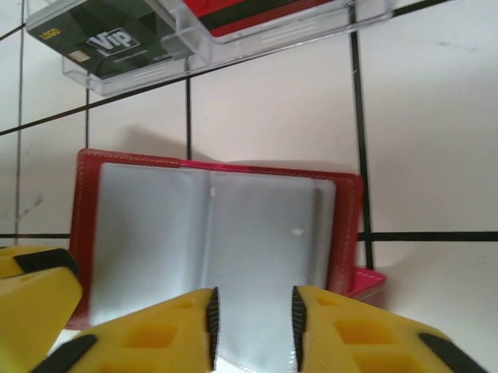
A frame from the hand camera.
Question: In an unmirrored copy of the camera image, which side of the black card at [110, 43] would the red card at [249, 12] appear on: right or left?
Answer: right

Question: Suppose a robot labels objects in order along a horizontal pass, and the black card at [110, 43] gets a later label than the red card at [249, 12]. Did it start at the left or right?
Answer: right

